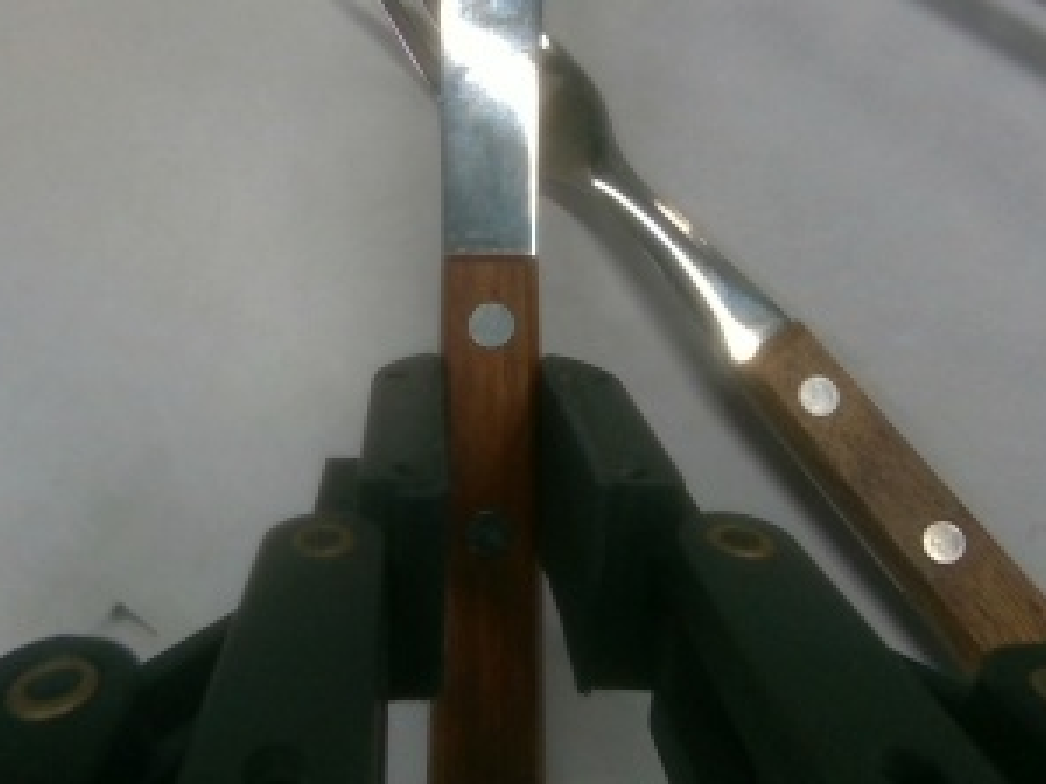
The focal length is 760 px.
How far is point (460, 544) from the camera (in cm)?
8.7
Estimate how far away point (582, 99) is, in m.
0.14
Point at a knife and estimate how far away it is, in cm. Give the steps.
Position in the image: (488, 705)
Edges: (446, 364), (536, 364)
Apparent size = 536 - 446 = 90 px
Physical size ≈ 1.1 cm
Depth = focal length * physical size / apparent size = 760 * 1.1 / 90 = 9.3 cm
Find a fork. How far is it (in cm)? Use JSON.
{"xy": [977, 600], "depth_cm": 8.7}
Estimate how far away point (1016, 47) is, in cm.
13.3
